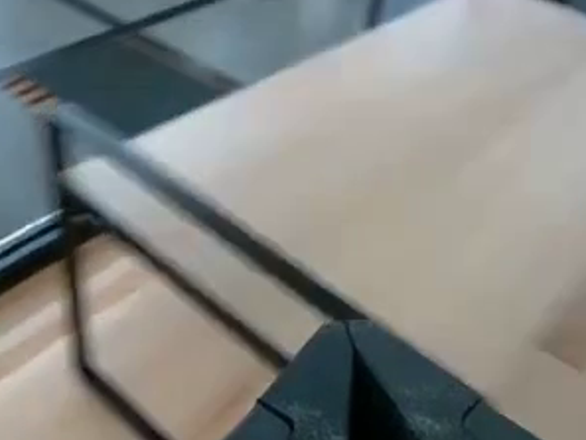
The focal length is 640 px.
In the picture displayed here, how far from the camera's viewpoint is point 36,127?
6.195 ft

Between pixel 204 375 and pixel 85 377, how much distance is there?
0.229 feet

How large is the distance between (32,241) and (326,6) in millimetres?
2578

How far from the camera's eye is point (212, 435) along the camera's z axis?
1.166 feet

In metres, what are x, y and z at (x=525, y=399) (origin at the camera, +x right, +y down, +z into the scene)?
(0.145, 0.112, 0.397)

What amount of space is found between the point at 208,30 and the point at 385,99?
2264 millimetres

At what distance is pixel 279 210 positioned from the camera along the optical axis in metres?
0.282

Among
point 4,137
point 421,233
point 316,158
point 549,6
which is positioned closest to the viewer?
point 421,233

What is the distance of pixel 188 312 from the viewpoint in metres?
0.419

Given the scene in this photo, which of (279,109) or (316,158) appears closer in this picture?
(316,158)

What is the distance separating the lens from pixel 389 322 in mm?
240

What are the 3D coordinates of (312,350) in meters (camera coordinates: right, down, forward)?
(0.003, 0.019, 0.091)

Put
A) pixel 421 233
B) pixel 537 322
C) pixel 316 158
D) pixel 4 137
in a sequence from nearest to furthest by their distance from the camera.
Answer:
pixel 537 322
pixel 421 233
pixel 316 158
pixel 4 137

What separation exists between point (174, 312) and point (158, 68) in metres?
1.946

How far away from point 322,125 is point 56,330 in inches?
8.27

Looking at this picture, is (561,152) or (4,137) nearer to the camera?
(561,152)

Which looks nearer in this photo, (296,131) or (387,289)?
(387,289)

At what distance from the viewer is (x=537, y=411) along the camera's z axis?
1.287 feet

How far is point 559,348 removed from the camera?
432 mm

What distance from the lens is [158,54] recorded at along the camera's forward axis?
2306 mm

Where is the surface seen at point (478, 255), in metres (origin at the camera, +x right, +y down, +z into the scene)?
(0.079, 0.015, 0.273)

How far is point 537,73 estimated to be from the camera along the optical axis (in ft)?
1.332
